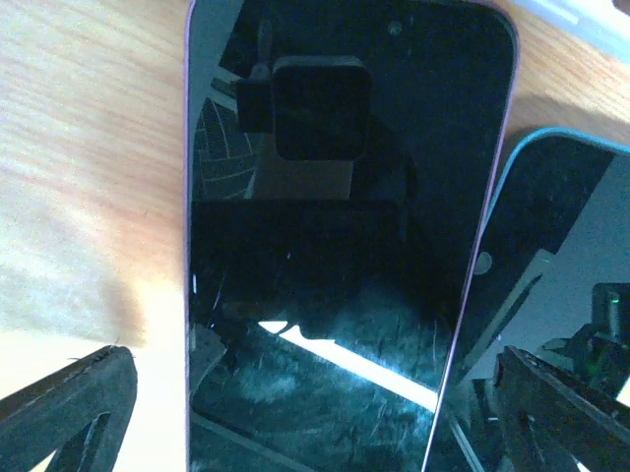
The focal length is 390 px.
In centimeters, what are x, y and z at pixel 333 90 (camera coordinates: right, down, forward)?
(0.5, -3.1, 8.4)

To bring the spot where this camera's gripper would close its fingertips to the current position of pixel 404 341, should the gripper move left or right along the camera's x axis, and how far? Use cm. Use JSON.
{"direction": "right", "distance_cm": 2.4}

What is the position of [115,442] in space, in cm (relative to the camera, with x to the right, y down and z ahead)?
(-4.4, 4.7, 8.6)

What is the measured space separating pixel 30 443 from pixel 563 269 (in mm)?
129

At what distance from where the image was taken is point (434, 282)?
10.0 centimetres

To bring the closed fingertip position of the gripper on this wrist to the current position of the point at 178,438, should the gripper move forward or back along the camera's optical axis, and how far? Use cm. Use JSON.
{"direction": "forward", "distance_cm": 2.2}

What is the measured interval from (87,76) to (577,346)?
0.154 metres

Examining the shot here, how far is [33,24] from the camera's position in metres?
0.080

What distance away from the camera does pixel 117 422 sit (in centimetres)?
8.7

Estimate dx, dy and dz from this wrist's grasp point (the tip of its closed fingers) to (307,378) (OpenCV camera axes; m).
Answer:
(-0.002, 0.006, 0.010)

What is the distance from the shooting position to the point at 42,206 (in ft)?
0.300

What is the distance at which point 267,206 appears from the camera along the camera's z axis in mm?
91

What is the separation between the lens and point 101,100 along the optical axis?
0.087 metres

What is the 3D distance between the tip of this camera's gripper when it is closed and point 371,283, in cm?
2.6

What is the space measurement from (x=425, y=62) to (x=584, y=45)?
4.9cm

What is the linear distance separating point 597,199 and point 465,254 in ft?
0.136

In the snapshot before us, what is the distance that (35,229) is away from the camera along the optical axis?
0.093 m

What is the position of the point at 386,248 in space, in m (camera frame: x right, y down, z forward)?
(0.019, 0.004, 0.096)

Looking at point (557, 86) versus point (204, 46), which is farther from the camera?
point (557, 86)

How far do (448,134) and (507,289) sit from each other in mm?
49

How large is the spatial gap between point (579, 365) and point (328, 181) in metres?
0.102

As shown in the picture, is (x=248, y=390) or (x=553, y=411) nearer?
(x=553, y=411)

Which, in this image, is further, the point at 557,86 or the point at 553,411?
the point at 557,86

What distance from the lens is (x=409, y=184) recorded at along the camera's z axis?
0.092 m

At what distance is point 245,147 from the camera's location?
87mm
